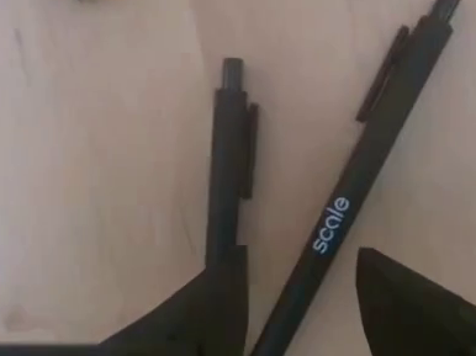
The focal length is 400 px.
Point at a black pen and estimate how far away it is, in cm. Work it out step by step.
Pixel: (236, 116)
Opposite edges: (211, 161), (253, 164)
Size in the image = sqrt((253 - 211)^2 + (164 - 161)^2) = 42 px
True size: about 1.3 cm
Depth = focal length * true size / size in the image = 400 * 1.3 / 42 = 12.4 cm
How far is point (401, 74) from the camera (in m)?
0.119
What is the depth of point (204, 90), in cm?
12.8
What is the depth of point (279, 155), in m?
0.129
